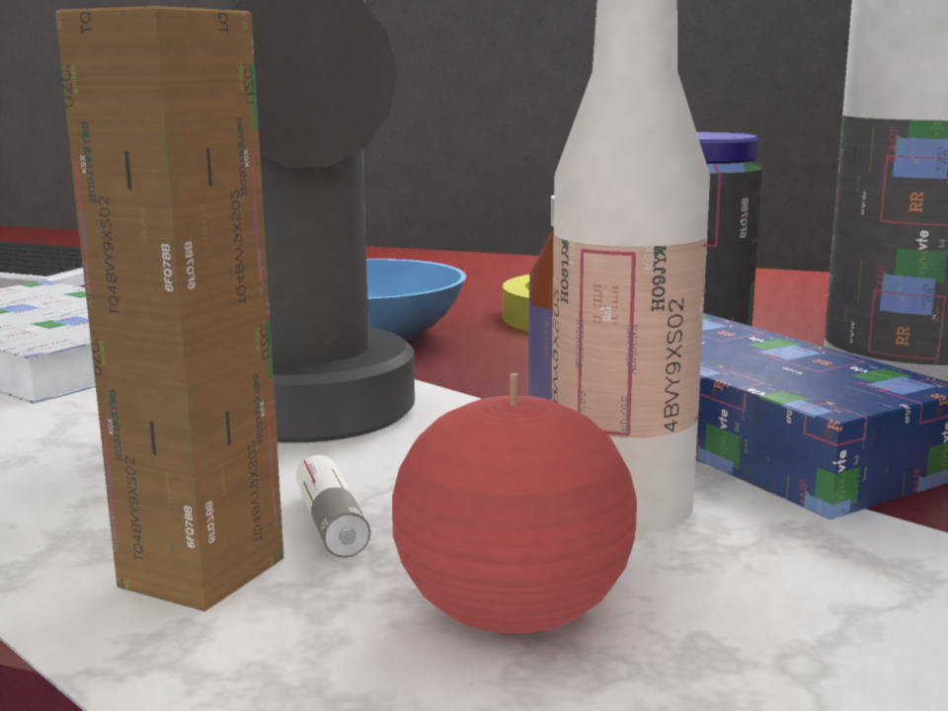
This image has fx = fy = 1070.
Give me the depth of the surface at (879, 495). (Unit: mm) around 448 mm
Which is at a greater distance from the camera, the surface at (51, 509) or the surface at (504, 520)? the surface at (51, 509)
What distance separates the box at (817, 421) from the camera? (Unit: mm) around 434 mm
